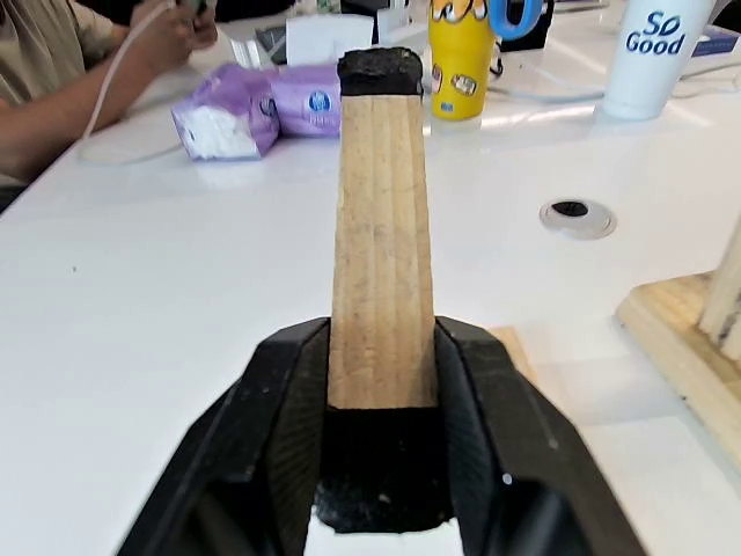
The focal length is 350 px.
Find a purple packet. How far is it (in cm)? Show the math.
Position in the image: (227, 121)
Opposite edges: (174, 120), (275, 106)
Size in the image = √((275 − 174)² + (120 − 106)²) = 102 px
Real size ≈ 11.8 cm
Depth = focal length × real size / size in the image = 350 × 11.8 / 102 = 40.5 cm
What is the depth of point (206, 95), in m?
0.40
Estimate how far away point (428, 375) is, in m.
0.09
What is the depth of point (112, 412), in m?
0.21
